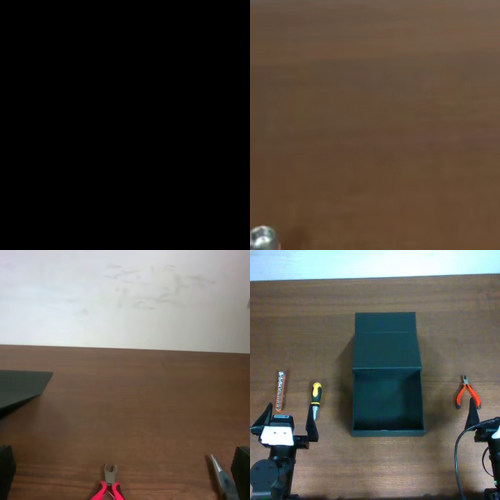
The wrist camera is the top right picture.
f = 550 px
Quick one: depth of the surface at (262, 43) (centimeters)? ~52.1 centimeters
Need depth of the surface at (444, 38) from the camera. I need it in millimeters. ~501 millimeters
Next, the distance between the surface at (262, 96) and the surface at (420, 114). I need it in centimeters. ~12.9 centimeters
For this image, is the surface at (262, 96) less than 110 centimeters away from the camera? Yes
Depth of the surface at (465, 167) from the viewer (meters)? ~0.364 meters
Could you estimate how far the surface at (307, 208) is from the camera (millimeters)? ~348 millimeters
